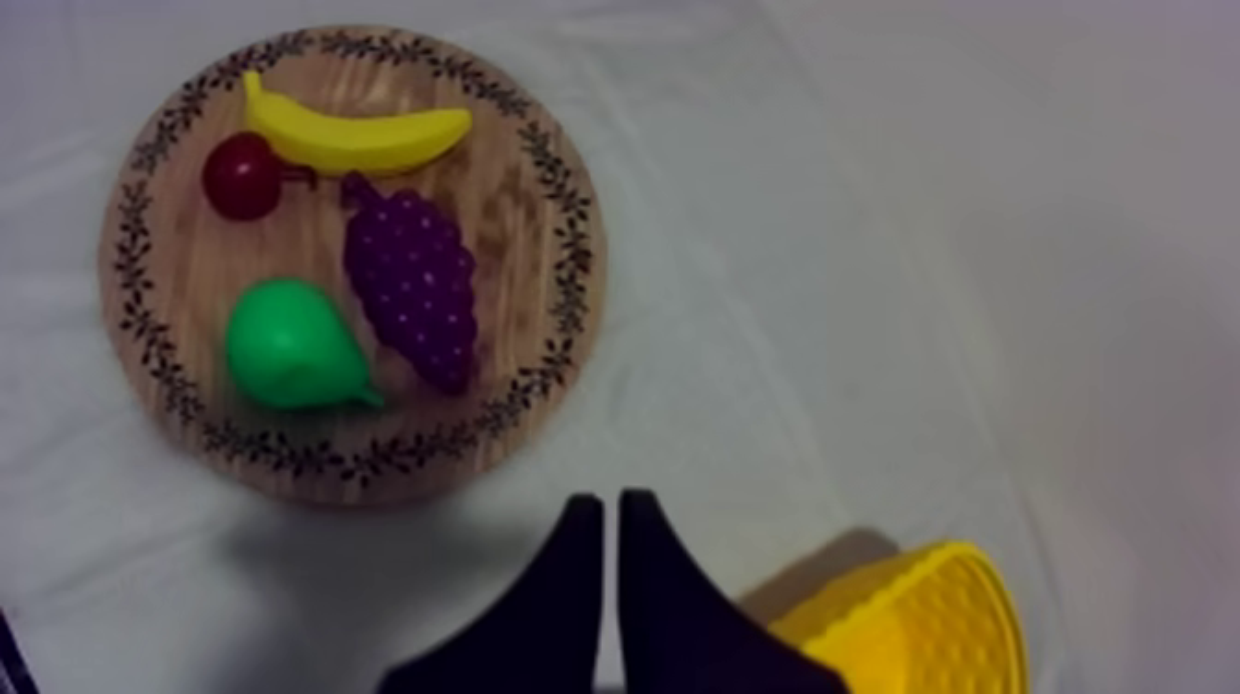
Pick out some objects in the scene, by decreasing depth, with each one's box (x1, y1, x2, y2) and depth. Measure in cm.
- yellow plastic basket: [769, 541, 1028, 694]; 43.8 cm
- round wooden board: [98, 26, 605, 506]; 43.2 cm
- yellow toy banana: [244, 72, 472, 175]; 35.5 cm
- purple toy grapes: [341, 172, 478, 395]; 34.8 cm
- red toy cherry: [201, 131, 317, 221]; 33.3 cm
- green toy pear: [225, 279, 382, 410]; 30.4 cm

